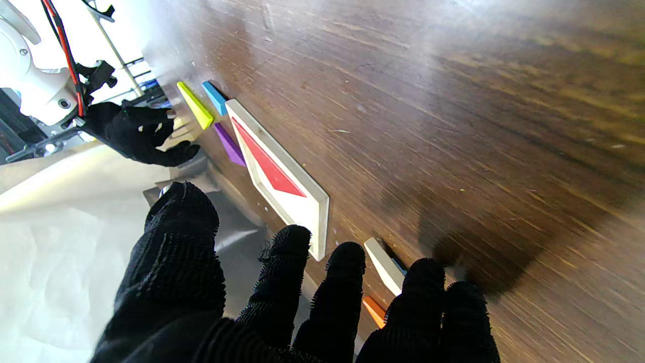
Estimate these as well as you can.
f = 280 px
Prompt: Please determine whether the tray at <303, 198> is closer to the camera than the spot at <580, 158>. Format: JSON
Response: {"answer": false}

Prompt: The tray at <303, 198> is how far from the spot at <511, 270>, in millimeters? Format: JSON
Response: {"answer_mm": 177}

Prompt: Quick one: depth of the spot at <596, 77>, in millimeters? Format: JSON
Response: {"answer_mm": 65}

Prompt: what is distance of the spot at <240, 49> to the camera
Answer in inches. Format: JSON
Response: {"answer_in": 9.0}

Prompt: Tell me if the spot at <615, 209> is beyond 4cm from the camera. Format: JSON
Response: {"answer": true}

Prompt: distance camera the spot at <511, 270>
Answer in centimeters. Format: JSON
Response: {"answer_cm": 12.0}

